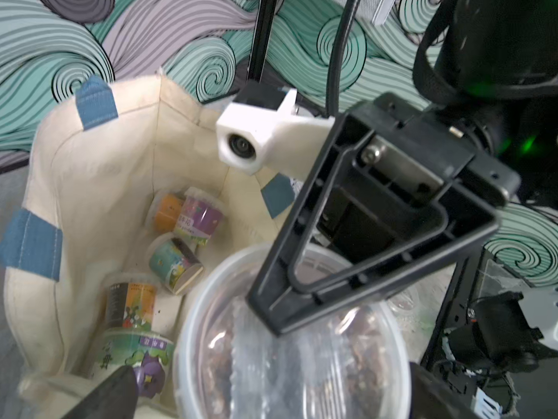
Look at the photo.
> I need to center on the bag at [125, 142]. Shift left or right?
left
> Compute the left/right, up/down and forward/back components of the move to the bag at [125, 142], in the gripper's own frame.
16.3 cm left, 3.0 cm up and 24.6 cm forward
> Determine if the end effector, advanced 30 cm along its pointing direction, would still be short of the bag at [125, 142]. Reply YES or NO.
NO
